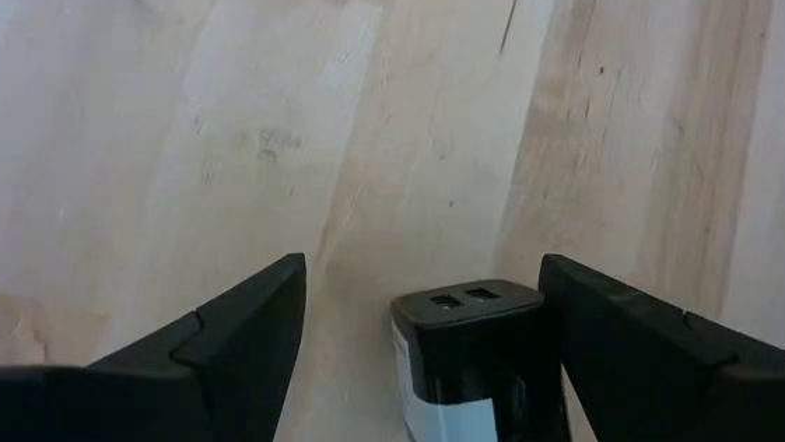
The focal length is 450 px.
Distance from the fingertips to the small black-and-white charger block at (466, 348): 26 millimetres.
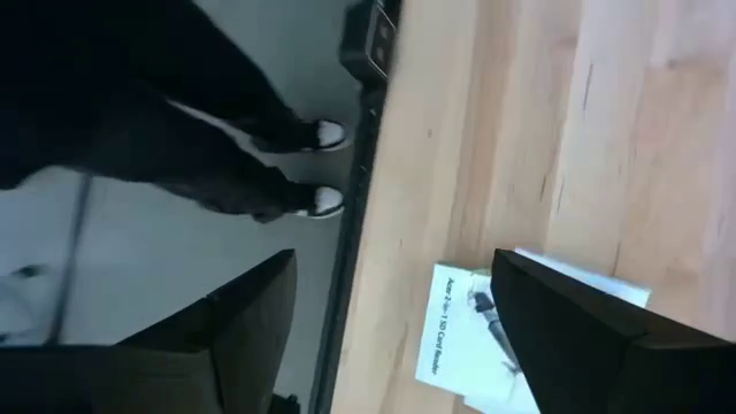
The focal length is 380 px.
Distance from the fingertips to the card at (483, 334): 191 millimetres.
